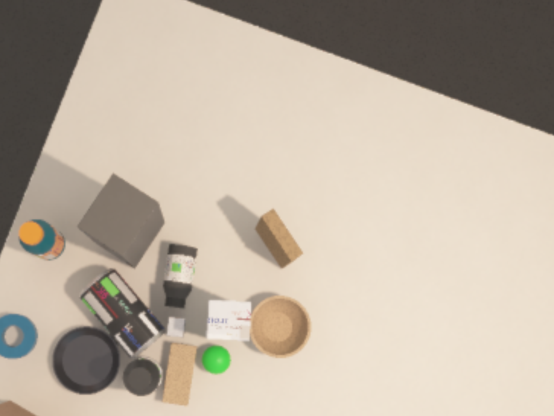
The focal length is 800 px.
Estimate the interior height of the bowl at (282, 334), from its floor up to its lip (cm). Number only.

3.8

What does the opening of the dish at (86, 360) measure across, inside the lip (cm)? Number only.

9.6

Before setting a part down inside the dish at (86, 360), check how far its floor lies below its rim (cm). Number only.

1.1

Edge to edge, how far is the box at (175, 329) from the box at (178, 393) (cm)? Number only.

0.9

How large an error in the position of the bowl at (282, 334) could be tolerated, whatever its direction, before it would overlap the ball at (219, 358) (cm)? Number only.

4.0

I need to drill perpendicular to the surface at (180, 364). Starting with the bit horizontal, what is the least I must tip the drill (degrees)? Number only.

90

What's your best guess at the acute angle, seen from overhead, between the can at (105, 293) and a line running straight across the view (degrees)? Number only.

49

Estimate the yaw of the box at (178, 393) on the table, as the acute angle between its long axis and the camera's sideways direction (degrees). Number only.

82

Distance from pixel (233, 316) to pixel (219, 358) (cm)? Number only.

13.5

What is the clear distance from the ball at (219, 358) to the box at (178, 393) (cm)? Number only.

1.0

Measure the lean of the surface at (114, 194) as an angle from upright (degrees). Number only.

90

